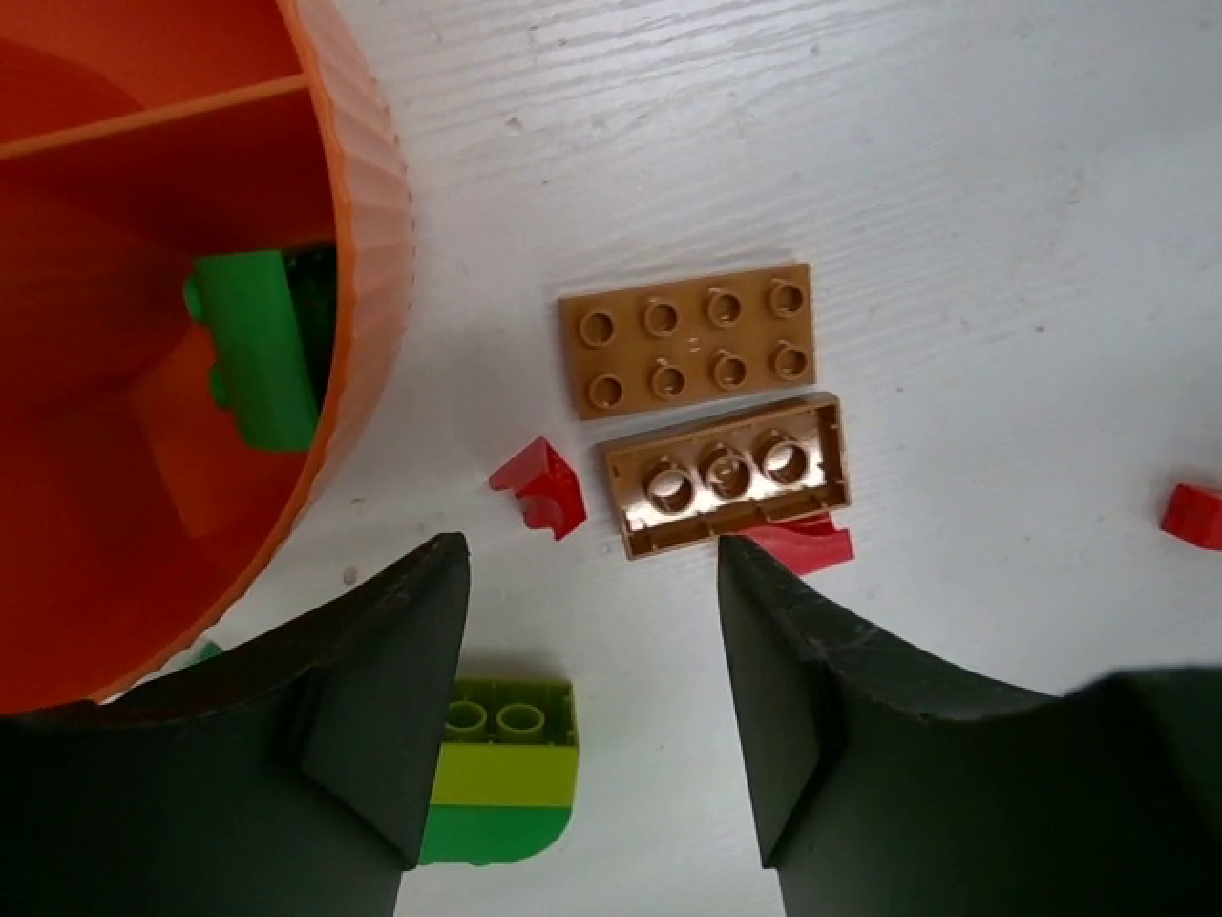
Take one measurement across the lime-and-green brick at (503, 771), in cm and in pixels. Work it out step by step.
Actual size ≈ 5.0 cm
Endpoints: (494, 862), (514, 678)
Size in the image = √((514 − 494)² + (862 − 678)²) = 185 px
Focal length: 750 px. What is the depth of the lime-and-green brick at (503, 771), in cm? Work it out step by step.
Depth = focal length × actual size / size in the image = 750 × 5.0 / 185 = 20.3 cm
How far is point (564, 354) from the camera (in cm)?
19.7
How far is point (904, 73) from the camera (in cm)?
18.5
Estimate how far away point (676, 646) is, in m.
0.227
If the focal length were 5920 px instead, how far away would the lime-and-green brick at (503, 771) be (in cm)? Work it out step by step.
Depth = focal length × actual size / size in the image = 5920 × 5.0 / 185 = 160.0 cm
